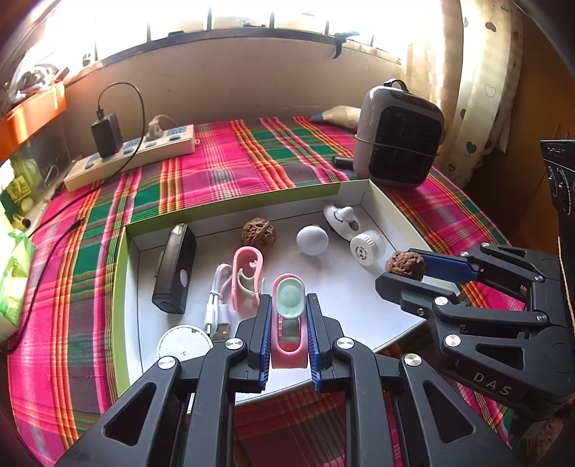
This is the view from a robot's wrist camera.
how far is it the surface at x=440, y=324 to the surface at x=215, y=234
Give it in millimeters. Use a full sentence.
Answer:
The vector from the surface at x=440, y=324 to the surface at x=215, y=234 has a length of 180 millimetres.
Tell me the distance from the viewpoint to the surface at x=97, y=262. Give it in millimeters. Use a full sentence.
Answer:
In this image, the depth of the surface at x=97, y=262 is roughly 159 millimetres.
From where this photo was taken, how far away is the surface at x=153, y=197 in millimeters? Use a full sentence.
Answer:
Measured from the camera, the surface at x=153, y=197 is 222 millimetres away.
